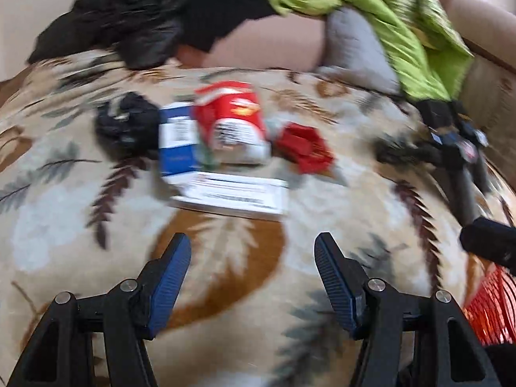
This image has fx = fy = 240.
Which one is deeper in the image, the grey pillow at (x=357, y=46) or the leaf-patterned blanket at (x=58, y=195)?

grey pillow

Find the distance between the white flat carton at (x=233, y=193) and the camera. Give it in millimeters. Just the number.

242

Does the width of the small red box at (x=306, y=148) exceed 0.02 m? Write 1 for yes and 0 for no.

1

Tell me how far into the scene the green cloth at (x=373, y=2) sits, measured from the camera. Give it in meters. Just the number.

0.568

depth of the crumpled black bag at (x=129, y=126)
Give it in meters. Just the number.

0.252

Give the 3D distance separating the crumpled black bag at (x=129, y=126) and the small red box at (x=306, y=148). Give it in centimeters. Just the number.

22.5

